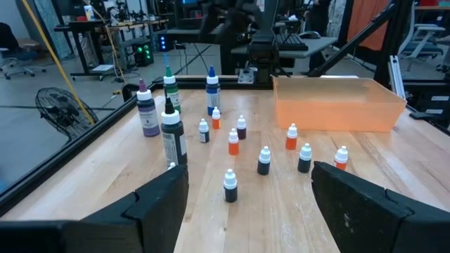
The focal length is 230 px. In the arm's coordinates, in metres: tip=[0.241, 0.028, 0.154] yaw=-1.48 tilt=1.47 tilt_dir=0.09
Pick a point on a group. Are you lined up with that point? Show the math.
Group: pixel (232, 140)
Going straight down, the gripper lands: below the image
Offset right in the image ≈ -0.004 m
Offset up in the image ≈ 0.273 m
Image right, in the arm's axes = (cos(yaw), sin(yaw)) = (cos(-1.48), sin(-1.48)) = (0.091, -0.996)
Image up, in the arm's axes = (-sin(yaw), cos(yaw)) = (0.996, 0.091)
Move = offset right * image right + offset up * image up = -0.004 * (0.091, -0.996) + 0.273 * (0.996, 0.091) = (0.272, 0.029) m
Goal = tip + move = (0.241, 0.028) + (0.272, 0.029) = (0.513, 0.057) m
Distance to move = sqrt(0.272^2 + 0.029^2) = 0.274 m
Lined up (within 0.02 m)? 0.274 >= 0.02, so no
